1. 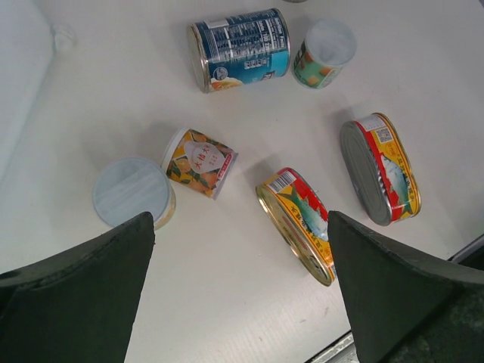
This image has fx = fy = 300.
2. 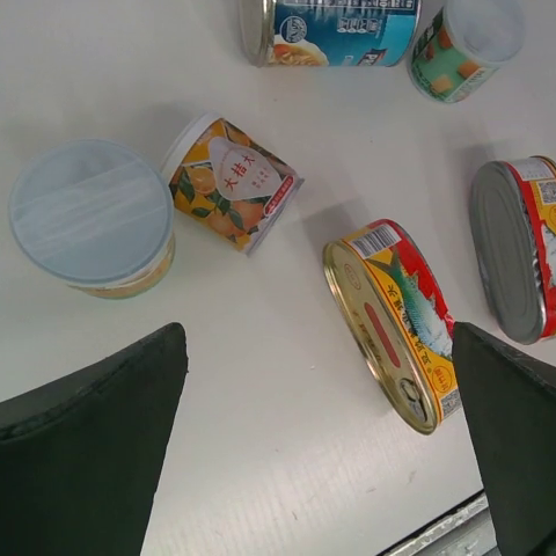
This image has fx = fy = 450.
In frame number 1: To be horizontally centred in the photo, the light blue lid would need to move right.
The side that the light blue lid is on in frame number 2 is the left.
